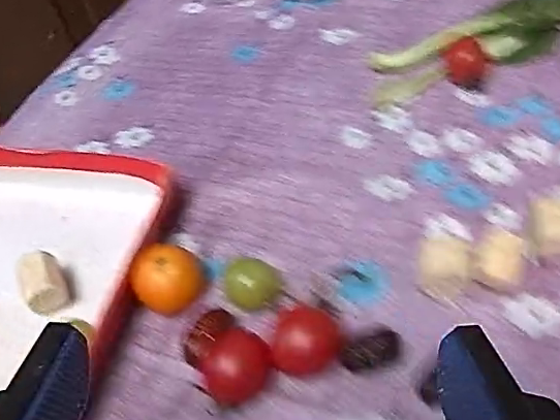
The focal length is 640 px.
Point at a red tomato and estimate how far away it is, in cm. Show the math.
Location: (234, 368)
Opposite edges: (209, 393), (263, 340)
Apparent size = √((263 − 209)² + (393 − 340)²) = 76 px
Actual size ≈ 3.3 cm
Depth = focal length × actual size / apparent size = 640 × 3.3 / 76 = 27.8 cm
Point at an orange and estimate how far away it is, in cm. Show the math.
Location: (165, 276)
Opposite edges: (136, 258), (196, 297)
Apparent size = √((196 − 136)² + (297 − 258)²) = 72 px
Actual size ≈ 3.6 cm
Depth = focal length × actual size / apparent size = 640 × 3.6 / 72 = 32.0 cm
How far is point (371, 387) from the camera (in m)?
0.263
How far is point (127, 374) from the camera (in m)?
0.298
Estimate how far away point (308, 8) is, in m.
0.529
